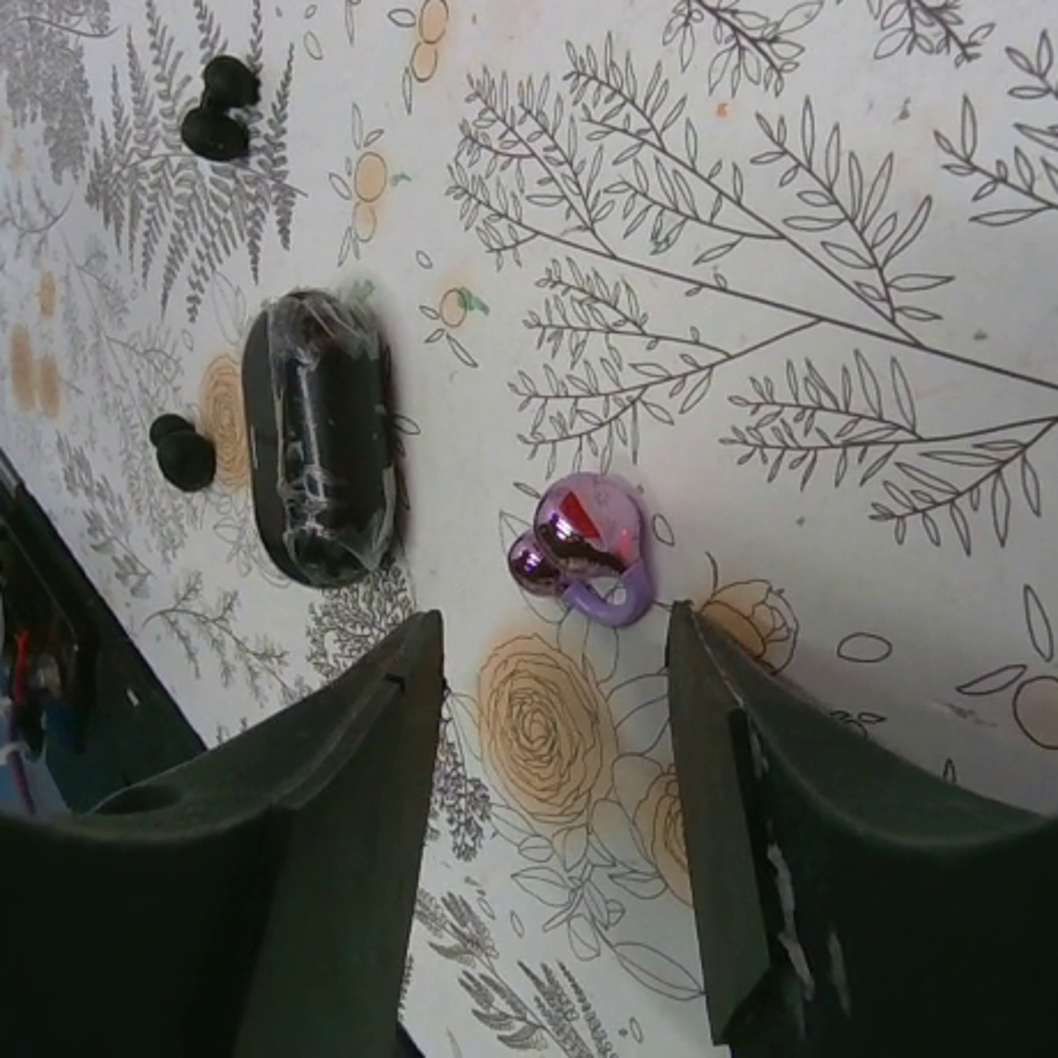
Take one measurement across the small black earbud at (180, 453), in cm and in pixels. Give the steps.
Physical size ≈ 2.6 cm
Edges: (152, 424), (210, 483)
Size in the image = √((210 - 152)² + (483 - 424)²) = 83 px
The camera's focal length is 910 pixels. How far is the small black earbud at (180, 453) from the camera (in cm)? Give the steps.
Distance = focal length · physical size / size in the image = 910 · 2.6 / 83 = 28.5 cm
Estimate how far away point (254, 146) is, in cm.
24.2
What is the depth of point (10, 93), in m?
0.39
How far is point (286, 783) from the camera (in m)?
0.08
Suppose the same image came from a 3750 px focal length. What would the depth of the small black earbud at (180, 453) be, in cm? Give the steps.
Distance = focal length · physical size / size in the image = 3750 · 2.6 / 83 = 117.5 cm
